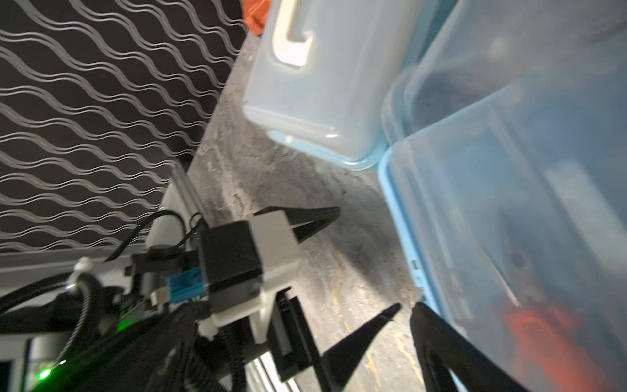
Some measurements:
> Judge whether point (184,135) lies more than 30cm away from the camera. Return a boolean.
true
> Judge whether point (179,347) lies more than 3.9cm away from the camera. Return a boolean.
true
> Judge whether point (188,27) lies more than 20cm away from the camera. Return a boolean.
true
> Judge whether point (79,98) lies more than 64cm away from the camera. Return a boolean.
false
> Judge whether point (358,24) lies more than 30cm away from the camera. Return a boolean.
false
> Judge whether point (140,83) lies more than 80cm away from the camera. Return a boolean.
false
